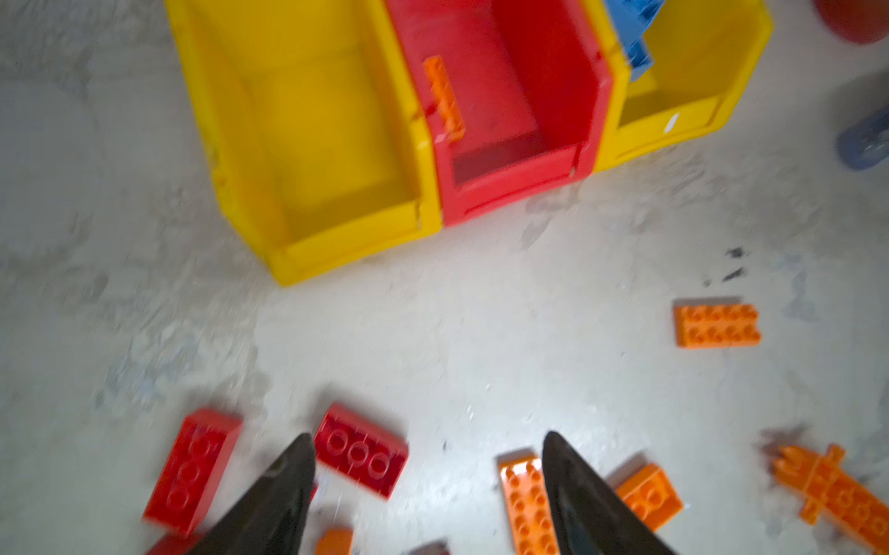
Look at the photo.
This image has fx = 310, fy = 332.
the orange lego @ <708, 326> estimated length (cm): 6.7
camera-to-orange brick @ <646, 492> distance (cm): 23.4
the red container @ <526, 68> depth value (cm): 25.4
